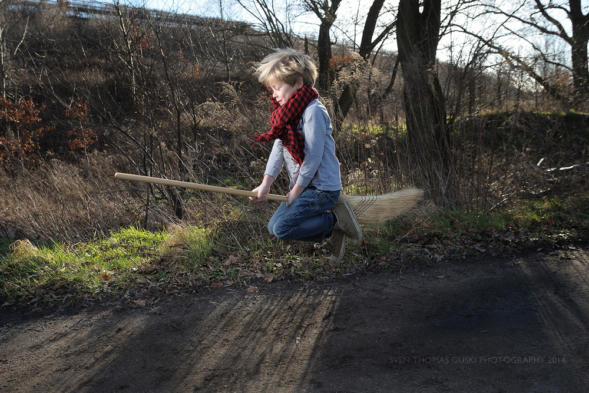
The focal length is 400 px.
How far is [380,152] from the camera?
5402 mm

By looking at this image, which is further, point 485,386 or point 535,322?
point 535,322

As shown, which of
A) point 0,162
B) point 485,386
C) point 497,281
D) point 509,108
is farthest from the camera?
point 0,162

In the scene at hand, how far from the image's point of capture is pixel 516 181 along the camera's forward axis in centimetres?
536

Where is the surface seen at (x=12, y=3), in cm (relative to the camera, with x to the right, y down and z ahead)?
(-1094, -749, 1540)

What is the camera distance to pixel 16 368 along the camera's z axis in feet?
9.18

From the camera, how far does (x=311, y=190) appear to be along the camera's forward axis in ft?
10.9

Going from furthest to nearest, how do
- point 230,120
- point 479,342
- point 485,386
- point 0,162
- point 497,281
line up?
point 0,162 > point 230,120 > point 497,281 > point 479,342 > point 485,386

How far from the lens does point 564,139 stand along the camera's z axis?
8125mm

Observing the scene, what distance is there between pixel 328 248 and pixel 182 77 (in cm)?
436

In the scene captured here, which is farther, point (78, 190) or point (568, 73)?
point (78, 190)

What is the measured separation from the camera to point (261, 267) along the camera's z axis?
420cm

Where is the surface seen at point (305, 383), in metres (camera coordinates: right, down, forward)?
(0.07, 1.14, 2.42)

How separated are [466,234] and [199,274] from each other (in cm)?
305

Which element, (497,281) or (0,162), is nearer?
(497,281)

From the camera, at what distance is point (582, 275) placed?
3629 millimetres

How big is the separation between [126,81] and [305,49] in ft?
18.6

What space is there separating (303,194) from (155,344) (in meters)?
1.62

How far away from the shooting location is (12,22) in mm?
14781

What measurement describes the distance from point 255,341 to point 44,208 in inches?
202

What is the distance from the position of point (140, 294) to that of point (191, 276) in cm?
49

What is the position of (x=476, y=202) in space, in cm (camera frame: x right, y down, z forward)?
(238, 8, 520)

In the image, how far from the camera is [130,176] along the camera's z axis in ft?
10.3
